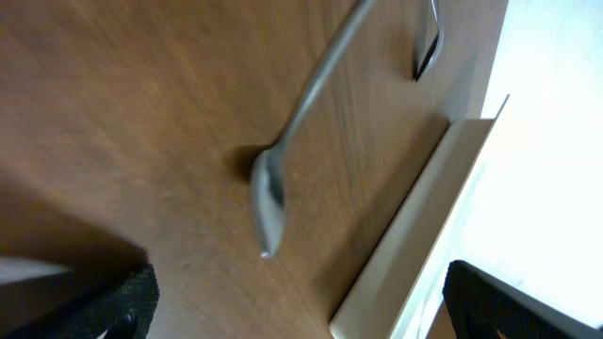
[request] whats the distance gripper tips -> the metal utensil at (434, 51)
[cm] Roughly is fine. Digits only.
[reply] 17
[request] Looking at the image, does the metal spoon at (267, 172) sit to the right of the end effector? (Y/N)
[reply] N
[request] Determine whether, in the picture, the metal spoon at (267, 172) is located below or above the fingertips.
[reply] above
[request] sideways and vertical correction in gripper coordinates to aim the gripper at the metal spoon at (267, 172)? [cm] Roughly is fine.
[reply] left: 1 / up: 2
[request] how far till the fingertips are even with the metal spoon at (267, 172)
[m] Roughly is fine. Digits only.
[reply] 0.03
